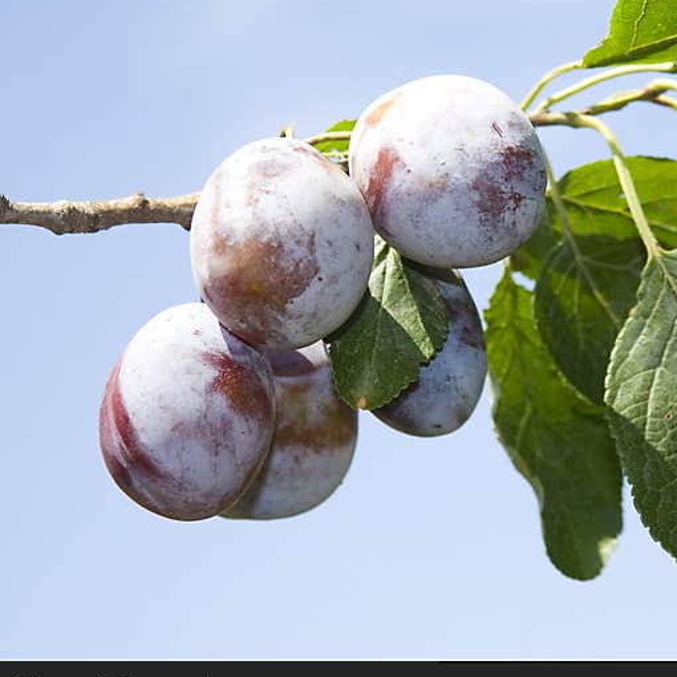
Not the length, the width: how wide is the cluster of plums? around 0.069 m
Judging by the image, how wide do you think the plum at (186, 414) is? around 0.035 m
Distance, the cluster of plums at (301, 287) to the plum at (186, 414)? around 0.038 m
